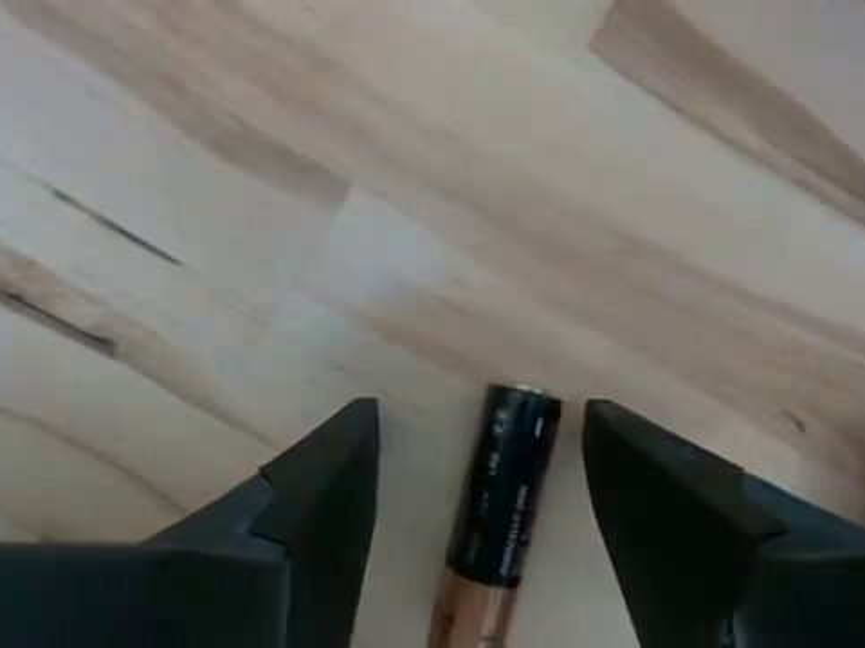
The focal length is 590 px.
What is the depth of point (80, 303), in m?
0.11
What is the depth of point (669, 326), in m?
0.11
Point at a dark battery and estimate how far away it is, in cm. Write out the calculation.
Location: (521, 411)
Opposite edges: (480, 581), (528, 387)
Apparent span = sqrt((528 - 480)^2 + (581 - 387)^2) = 200 px
Physical span ≈ 3.5 cm
Distance = focal length * physical span / apparent span = 590 * 3.5 / 200 = 10.3 cm
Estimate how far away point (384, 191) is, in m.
0.11
